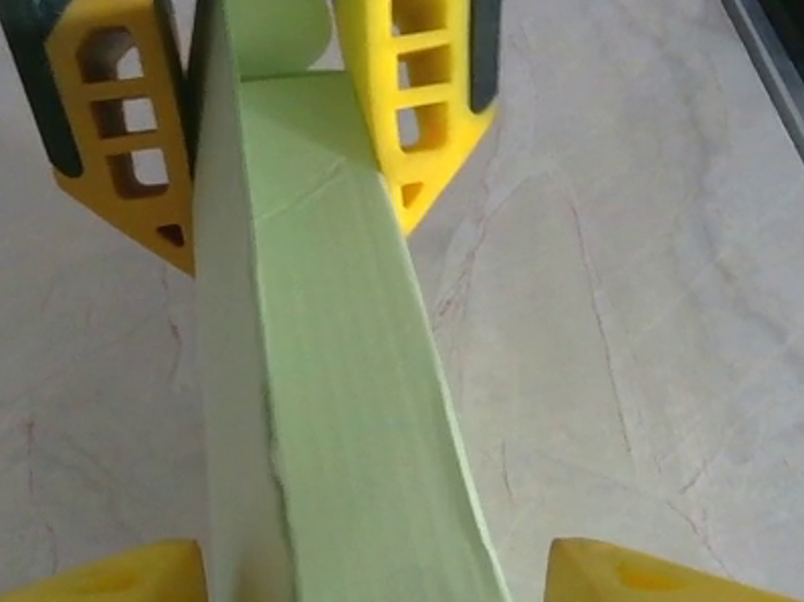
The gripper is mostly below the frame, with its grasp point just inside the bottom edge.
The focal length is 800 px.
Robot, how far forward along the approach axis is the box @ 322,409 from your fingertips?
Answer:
1.4 inches
